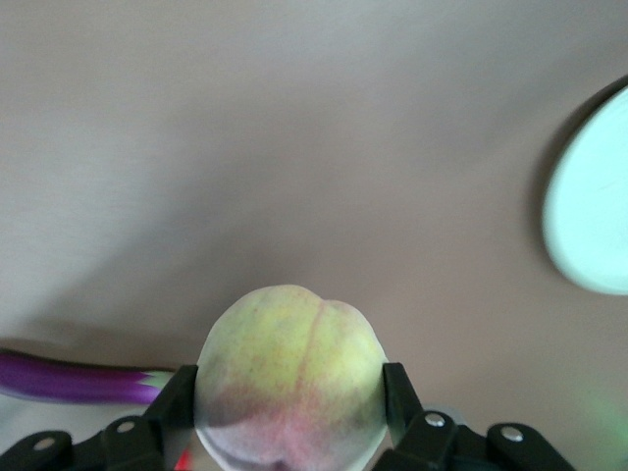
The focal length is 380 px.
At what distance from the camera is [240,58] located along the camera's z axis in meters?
0.309

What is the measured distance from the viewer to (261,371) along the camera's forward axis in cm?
13.8

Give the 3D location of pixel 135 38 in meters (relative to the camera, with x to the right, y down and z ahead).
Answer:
(-0.144, -0.158, 0.300)

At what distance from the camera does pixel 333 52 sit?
0.310 metres

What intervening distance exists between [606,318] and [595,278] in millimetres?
86

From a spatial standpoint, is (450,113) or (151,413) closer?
(151,413)

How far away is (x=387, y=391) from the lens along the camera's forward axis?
0.144 metres

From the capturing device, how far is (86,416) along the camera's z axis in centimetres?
46.3

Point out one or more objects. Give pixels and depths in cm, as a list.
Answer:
- peach (290,368): 13.9 cm
- pale green plate (592,206): 36.8 cm

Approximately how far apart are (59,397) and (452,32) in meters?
0.530

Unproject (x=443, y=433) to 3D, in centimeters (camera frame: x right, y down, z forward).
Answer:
(3.4, 5.3, 10.2)

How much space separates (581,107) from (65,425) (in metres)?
0.664

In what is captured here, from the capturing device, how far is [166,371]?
1.442 ft

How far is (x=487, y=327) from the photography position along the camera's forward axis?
0.434m

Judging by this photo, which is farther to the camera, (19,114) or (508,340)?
(508,340)

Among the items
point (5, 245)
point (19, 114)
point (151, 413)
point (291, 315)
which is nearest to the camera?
point (151, 413)

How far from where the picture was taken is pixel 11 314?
0.401 m

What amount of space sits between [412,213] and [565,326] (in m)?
0.243
